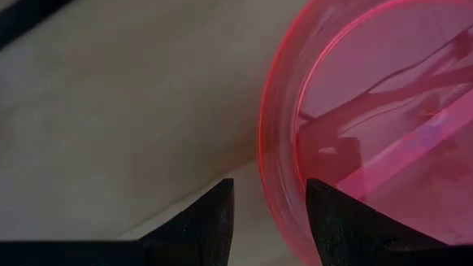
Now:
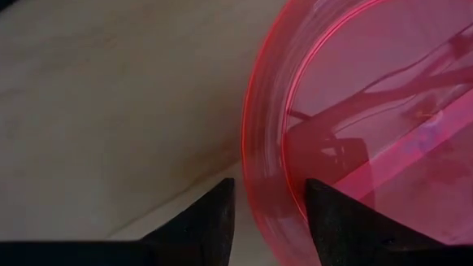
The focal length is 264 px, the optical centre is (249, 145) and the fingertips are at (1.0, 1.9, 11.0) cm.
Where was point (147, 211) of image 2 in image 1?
[167, 206]
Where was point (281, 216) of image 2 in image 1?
[292, 210]
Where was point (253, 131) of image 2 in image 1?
[268, 131]
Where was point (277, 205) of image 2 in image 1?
[291, 199]
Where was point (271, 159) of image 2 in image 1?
[284, 158]
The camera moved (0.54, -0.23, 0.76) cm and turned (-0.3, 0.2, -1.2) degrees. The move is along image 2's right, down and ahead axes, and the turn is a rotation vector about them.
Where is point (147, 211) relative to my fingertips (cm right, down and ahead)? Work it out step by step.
Match in image 1: (167, 206)
Lens distortion: small
Without the rotation = (167, 206) rotated by (0.3, -0.2, 1.2) degrees = (165, 203)
Shift in x = 165 - 147 = 18 px
Pixels from centre = 165 - 249 = -84 px
Depth = (focal length · move right - pixels from centre · move ahead) / shift = (264 · 0.54 - (-84) · 0.76) / 18 = (142.56 - (-63.84)) / 18 = 206.4 / 18 = 11.5 cm
Right of the camera = (x - centre x) · depth / focal length = (147 - 249) · 11.5 / 264 = -4.4 cm
Down from the camera = (y - centre y) · depth / focal length = (211 - 145) · 11.5 / 264 = 2.9 cm
From the fingertips = (right, down, depth) - fingertips = (-4.4, 2.9, 11.5) - (1.0, 1.9, 11.0) = (-5.4, 1.0, 0.5) cm
Would closing now pinch that exact spot? no
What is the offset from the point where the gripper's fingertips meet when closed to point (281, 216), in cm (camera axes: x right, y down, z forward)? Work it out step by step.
Match in image 1: (292, 210)
Lens distortion: small
Without the rotation = (292, 210) rotated by (0.3, -0.2, 1.2) degrees = (290, 209)
Shift in x = 290 - 281 = 9 px, too small to triangulate
Estimated depth ≈ 12.0 cm
Right of the camera = (x - centre x) · depth / focal length = (281 - 249) · 12.0 / 264 = 1.5 cm
Down from the camera = (y - centre y) · depth / focal length = (216 - 145) · 12.0 / 264 = 3.2 cm
From the fingertips = (right, down, depth) - fingertips = (1.5, 3.2, 12.0) - (1.0, 1.9, 11.0) = (0.5, 1.3, 1.0) cm
Would closing now pinch that exact spot? maybe
